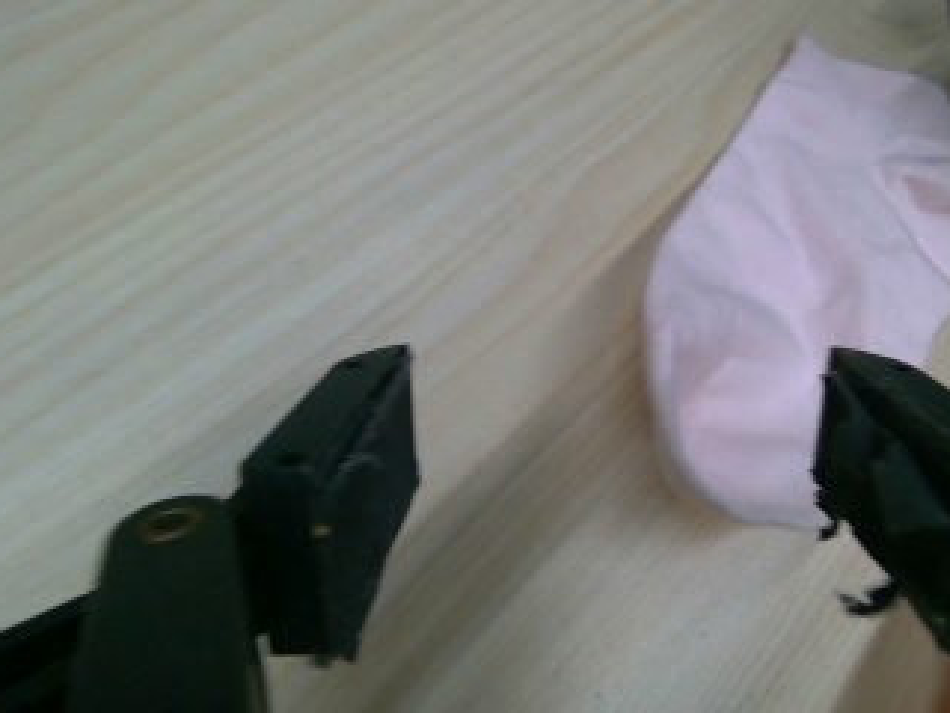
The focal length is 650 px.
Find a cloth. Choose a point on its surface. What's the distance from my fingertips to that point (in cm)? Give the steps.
Where the fingertips would meet: at (619, 399), depth ≈ 11.4 cm
Cloth: at (844, 209), depth ≈ 19.3 cm
Forward = object depth - fingertip depth = 19.3 - 11.4 = 7.9 cm
Right of the fingertips ≈ 7.5 cm
Down from the fingertips ≈ -5.2 cm
Distance = sqrt(forward^2 + right^2 + down^2) = sqrt(7.9^2 + 7.5^2 + (-5.2)^2) = 12.1 cm
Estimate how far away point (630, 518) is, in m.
0.150
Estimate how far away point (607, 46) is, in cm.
19.9
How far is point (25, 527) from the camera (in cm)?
12.0
